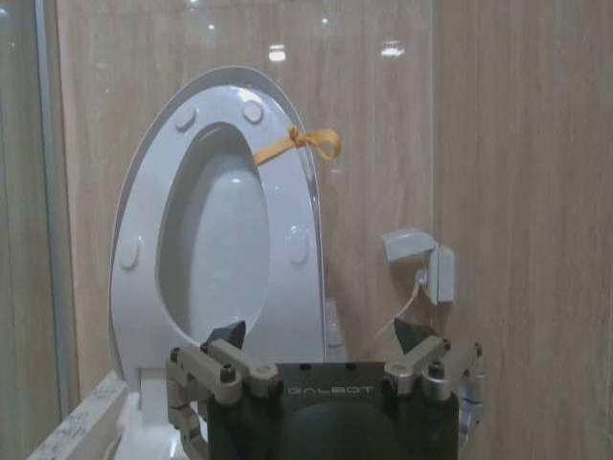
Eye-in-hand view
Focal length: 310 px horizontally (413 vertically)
Looking through the camera, the raised lid located at (144, 219) is about 50.9 centimetres away.
From the viewpoint of this photo, the spot at pixel (100, 180) is 88.0 centimetres away.
Comparing the spot at pixel (583, 51) and the spot at pixel (39, 42), the more distant object is the spot at pixel (39, 42).
The range from the camera to the spot at pixel (160, 45) is 85.7 centimetres.
